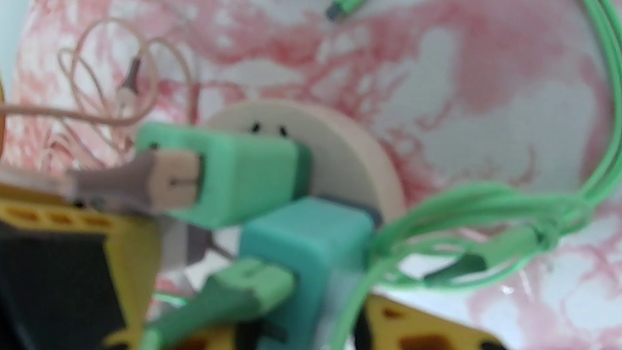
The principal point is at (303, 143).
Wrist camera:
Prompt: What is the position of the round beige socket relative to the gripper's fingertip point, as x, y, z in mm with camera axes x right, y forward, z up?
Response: (-2, 45, 46)

